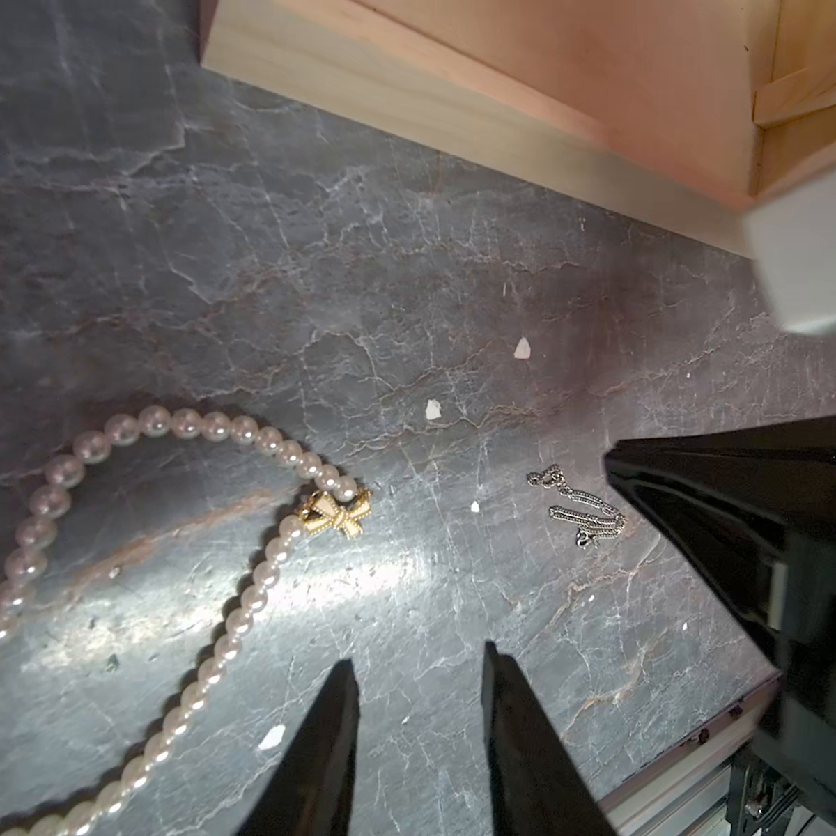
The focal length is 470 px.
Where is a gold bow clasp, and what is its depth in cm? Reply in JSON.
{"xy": [325, 515], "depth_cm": 14.9}
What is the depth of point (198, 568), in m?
0.136
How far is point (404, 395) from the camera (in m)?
0.166
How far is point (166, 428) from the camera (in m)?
0.123
